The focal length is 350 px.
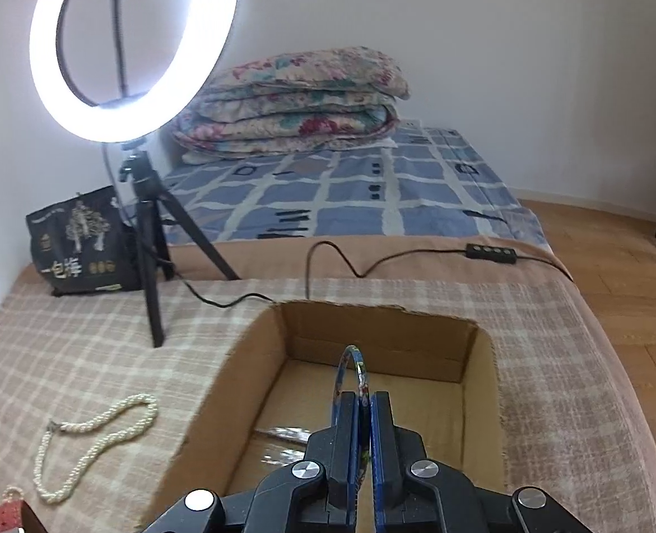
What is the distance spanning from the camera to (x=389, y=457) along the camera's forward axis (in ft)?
0.254

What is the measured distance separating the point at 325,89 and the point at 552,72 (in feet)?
3.331

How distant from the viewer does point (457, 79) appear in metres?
1.216

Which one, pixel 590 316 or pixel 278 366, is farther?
pixel 590 316

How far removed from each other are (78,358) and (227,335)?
0.666 ft

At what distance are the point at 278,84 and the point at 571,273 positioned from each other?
3.544 feet

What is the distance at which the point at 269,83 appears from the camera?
0.892m

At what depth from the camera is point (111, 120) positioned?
0.887ft

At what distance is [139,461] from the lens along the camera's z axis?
216mm

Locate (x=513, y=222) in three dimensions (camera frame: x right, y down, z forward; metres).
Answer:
(0.316, -0.084, 0.531)

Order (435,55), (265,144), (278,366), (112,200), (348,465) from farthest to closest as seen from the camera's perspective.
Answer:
(435,55)
(265,144)
(112,200)
(278,366)
(348,465)

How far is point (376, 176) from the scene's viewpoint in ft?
2.508

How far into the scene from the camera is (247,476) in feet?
0.662

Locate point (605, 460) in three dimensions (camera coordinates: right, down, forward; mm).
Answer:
(201, 136, 160)

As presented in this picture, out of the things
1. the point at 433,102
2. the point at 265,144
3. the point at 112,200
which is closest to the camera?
the point at 112,200

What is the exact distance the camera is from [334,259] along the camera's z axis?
1.428 feet

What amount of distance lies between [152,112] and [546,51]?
1.522m

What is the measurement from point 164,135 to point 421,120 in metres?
1.008

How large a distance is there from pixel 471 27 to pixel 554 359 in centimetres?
139.6

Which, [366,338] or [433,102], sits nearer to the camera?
[366,338]

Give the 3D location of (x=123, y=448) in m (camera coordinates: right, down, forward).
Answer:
(-0.181, 0.145, 0.227)

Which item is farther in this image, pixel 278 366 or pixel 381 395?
pixel 278 366

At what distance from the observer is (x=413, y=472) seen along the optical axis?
0.070 metres
